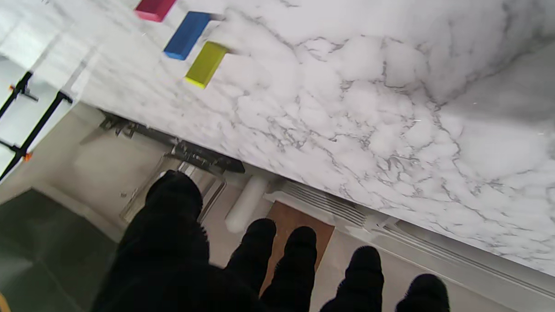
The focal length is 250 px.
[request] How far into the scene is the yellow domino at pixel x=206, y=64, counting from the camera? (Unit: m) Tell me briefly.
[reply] Around 0.23 m.
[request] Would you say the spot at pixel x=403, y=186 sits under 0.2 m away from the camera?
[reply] nope
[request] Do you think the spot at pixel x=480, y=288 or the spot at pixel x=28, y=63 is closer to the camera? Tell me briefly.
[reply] I'd say the spot at pixel x=480, y=288.
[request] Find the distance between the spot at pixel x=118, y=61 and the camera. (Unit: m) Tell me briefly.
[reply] 0.38 m or so.
